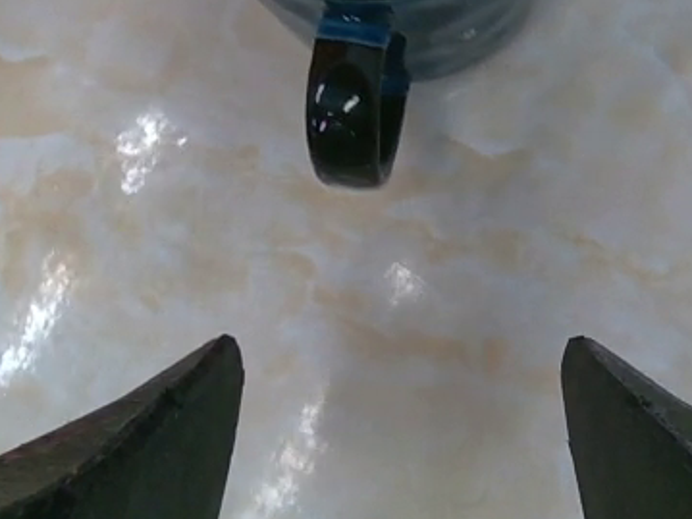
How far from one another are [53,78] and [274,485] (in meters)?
0.141

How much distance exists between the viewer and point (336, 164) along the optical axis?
157mm

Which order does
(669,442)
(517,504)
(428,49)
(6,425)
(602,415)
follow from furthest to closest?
1. (6,425)
2. (517,504)
3. (428,49)
4. (602,415)
5. (669,442)

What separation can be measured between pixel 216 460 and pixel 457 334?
0.104m

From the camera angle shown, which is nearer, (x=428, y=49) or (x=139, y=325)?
(x=428, y=49)

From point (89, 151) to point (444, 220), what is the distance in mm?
110

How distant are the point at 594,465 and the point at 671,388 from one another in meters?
0.102

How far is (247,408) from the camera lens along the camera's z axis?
0.230m

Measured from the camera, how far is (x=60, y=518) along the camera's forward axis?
76 mm

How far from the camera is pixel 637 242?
213 mm

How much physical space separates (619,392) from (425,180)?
12.2 cm

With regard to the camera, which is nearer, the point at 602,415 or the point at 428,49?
the point at 602,415

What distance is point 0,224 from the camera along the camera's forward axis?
0.242m

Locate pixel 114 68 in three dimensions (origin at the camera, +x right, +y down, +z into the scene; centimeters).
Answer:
(-7.0, -5.8, 23.7)

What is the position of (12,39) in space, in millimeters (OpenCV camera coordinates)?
(-102, -68, 242)

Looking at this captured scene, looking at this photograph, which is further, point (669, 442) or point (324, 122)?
point (324, 122)

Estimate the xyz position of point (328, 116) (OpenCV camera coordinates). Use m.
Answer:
(-0.003, -0.028, 0.151)

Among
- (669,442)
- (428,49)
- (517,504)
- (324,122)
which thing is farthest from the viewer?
(517,504)

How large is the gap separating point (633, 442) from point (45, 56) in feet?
0.689

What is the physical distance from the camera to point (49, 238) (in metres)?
0.239

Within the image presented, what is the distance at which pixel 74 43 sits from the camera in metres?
0.239

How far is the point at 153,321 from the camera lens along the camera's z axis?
0.234 m

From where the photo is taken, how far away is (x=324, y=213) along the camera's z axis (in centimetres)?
22.7
